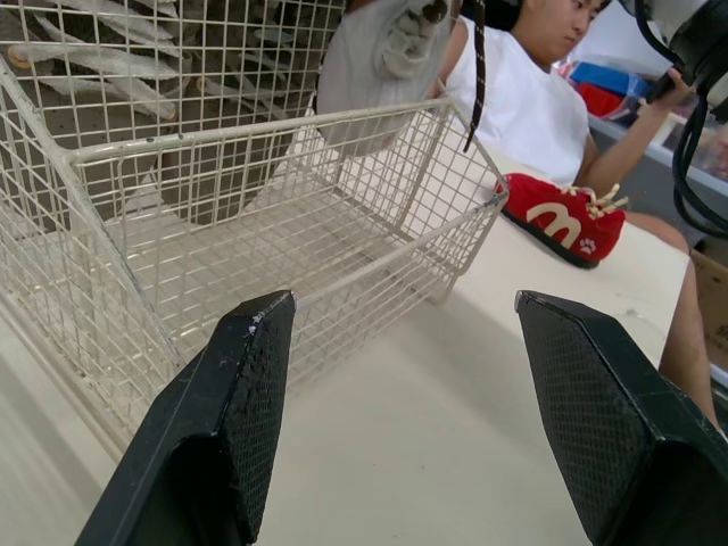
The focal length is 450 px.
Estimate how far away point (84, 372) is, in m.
0.247
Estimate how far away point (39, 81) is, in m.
0.193
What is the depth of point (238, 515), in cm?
6.5
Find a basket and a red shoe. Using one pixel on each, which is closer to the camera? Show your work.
Basket: pixel (327, 213), depth ≈ 44.1 cm
Red shoe: pixel (577, 224), depth ≈ 51.4 cm
Depths: 44.1 < 51.4
Closer to the camera: basket
